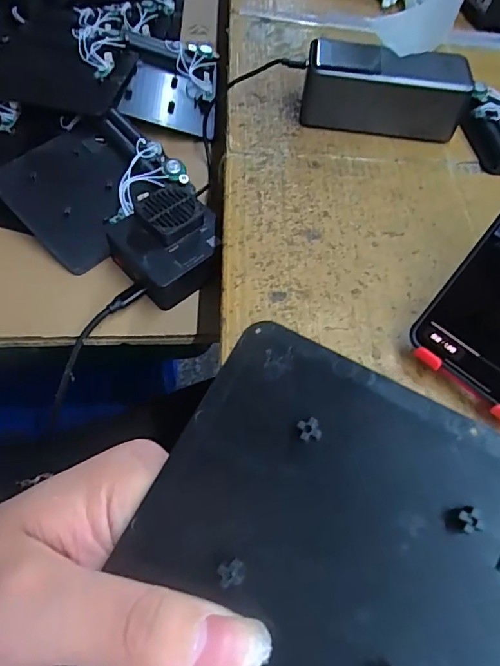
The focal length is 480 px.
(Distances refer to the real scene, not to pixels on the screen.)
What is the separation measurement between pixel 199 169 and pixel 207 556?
391 mm

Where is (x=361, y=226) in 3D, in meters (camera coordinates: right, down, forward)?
(0.081, -0.077, 0.347)

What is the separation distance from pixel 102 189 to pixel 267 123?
0.15 metres

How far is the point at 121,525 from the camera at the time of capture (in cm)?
13.1

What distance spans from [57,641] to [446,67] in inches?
17.36

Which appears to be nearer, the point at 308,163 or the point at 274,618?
the point at 274,618

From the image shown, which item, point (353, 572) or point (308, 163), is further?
point (308, 163)

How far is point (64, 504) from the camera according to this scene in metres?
0.13

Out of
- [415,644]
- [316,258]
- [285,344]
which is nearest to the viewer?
[415,644]

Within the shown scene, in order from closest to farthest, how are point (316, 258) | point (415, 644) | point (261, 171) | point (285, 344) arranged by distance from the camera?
1. point (415, 644)
2. point (285, 344)
3. point (316, 258)
4. point (261, 171)

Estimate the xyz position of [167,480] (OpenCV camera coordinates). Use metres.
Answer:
(-0.023, 0.041, 0.133)

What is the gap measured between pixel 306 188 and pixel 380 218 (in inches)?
2.38

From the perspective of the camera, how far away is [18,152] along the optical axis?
1.353ft

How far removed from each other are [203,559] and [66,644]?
3.6 cm

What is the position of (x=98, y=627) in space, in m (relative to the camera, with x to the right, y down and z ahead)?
(-0.034, 0.067, 0.109)

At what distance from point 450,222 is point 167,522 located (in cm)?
31.2

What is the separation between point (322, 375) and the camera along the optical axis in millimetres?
133

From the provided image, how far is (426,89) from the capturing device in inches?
14.69

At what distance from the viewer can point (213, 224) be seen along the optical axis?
0.37 m

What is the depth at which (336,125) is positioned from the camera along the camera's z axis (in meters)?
0.40

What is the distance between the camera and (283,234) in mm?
340

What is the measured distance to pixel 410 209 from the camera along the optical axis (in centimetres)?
36.1

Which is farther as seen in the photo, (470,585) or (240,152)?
(240,152)
